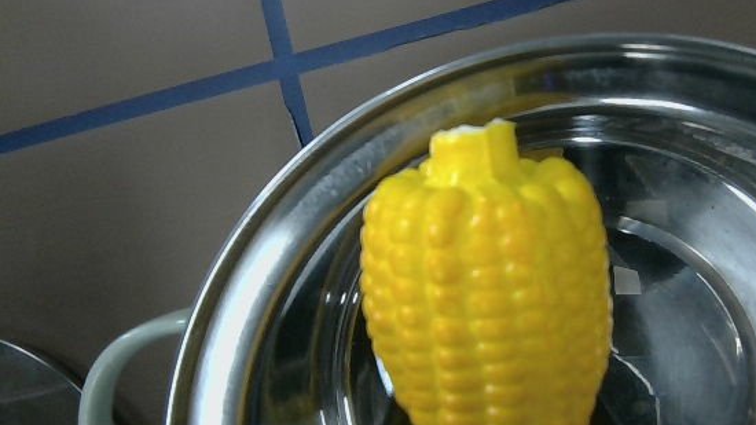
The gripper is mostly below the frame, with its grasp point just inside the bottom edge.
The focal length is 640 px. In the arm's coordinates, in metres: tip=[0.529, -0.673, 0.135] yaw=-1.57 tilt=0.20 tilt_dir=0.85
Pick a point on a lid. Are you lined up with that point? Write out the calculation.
Lid: pixel (725, 369)
Going straight down, the gripper lands at: (490, 405)
Offset right in the image ~ 0.081 m
Offset up in the image ~ -0.016 m (as if seen from straight overhead; perspective puts the point's pixel above the landing spot)
Image right, in the arm's axes = (cos(yaw), sin(yaw)) = (cos(-1.57), sin(-1.57)) = (0.001, -1.000)
Image up, in the arm's axes = (-sin(yaw), cos(yaw)) = (1.000, 0.001)
Move = offset right * image right + offset up * image up = 0.081 * (0.001, -1.000) + (-0.016) * (1.000, 0.001) = (-0.016, -0.081) m
Target = tip + move = (0.529, -0.673) + (-0.016, -0.081) = (0.513, -0.754) m
Length of the move = sqrt((-0.016)**2 + (-0.081)**2) = 0.083 m
Lined up (within 0.02 m)? 0.083 >= 0.02, so no
